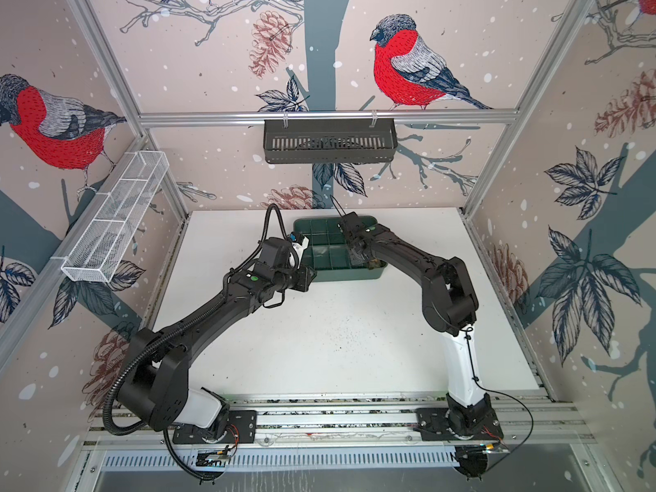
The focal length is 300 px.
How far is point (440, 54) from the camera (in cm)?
83.6
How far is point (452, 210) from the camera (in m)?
1.225
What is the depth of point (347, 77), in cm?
88.7
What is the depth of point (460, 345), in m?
0.596
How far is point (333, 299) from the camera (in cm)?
97.8
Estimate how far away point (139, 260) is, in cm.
98.2
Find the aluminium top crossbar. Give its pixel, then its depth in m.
(363, 118), 0.922 m
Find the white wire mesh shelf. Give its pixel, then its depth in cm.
(95, 256), 70.6 cm
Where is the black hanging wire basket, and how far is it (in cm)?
(290, 144), 106.8 cm
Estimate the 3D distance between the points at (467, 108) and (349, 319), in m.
0.759
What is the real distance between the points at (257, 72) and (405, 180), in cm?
65.8
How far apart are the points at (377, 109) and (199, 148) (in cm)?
61.8
